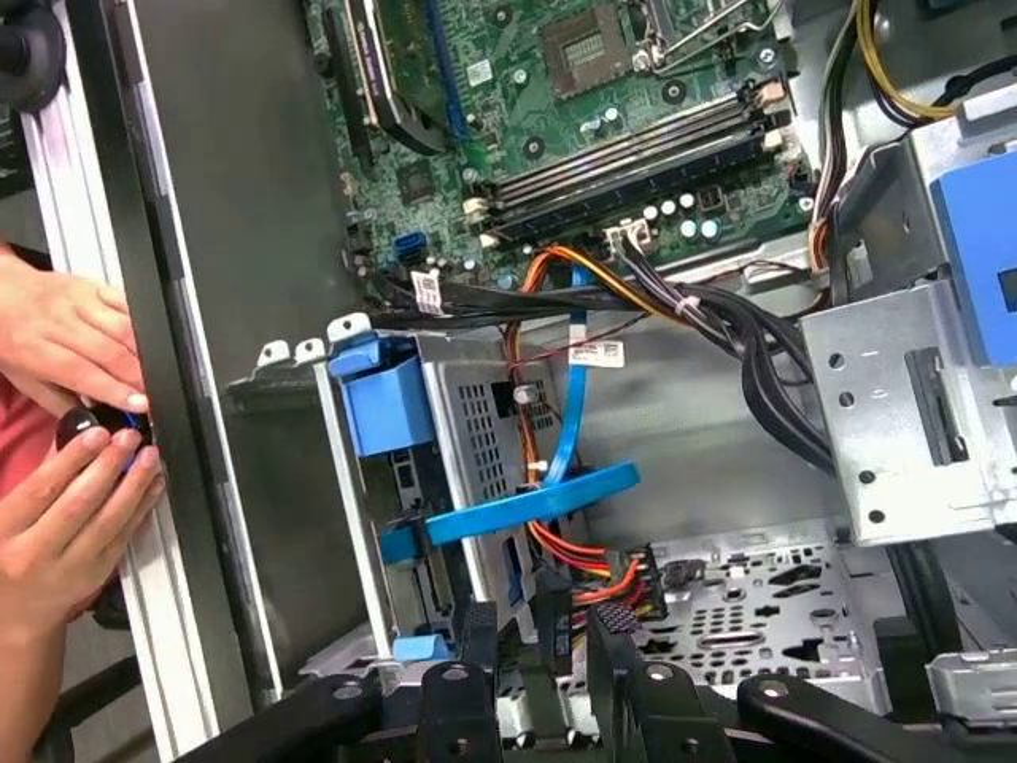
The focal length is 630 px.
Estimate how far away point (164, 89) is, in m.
0.242
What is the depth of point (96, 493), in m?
0.415
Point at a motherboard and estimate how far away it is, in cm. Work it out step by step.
Location: (506, 127)
Opposite edges: (337, 144), (796, 144)
Apparent size = 796 − 337 = 459 px
Real size ≈ 25.6 cm
Depth = focal length × real size / apparent size = 630 × 25.6 / 459 = 35.1 cm
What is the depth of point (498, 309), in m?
0.282
